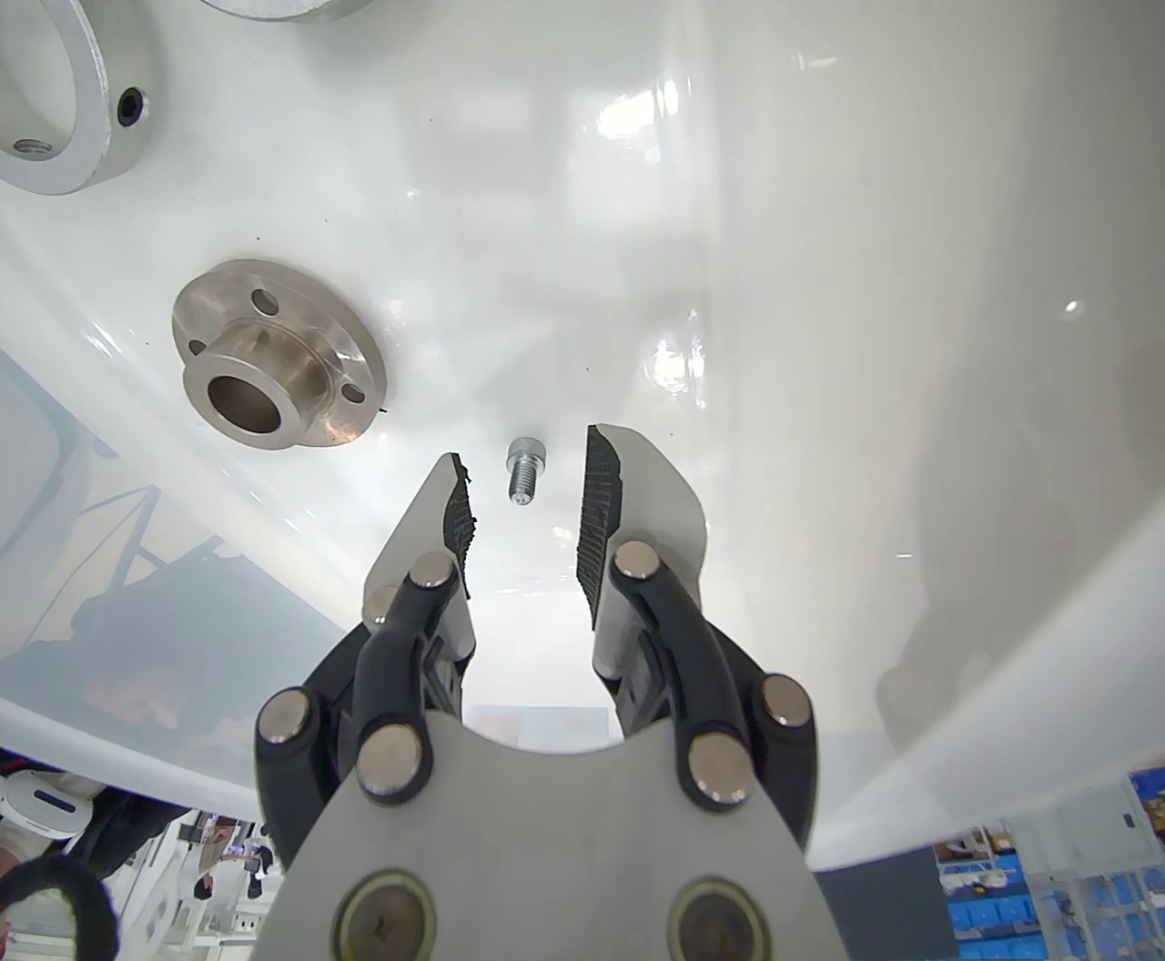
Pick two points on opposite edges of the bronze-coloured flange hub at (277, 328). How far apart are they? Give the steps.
Actual size: about 4.7 cm
Edge pixels: (275, 263), (283, 449)
Apparent size = sqrt((283 - 275)^2 + (449 - 263)^2) = 186 px
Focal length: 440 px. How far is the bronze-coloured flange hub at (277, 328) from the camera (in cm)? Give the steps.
Distance = focal length * actual size / apparent size = 440 * 4.7 / 186 = 11.1 cm
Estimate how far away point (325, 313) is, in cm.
10.7
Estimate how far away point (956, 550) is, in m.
0.144
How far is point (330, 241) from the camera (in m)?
0.099
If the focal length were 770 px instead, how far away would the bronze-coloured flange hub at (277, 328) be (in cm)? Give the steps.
Distance = focal length * actual size / apparent size = 770 * 4.7 / 186 = 19.5 cm
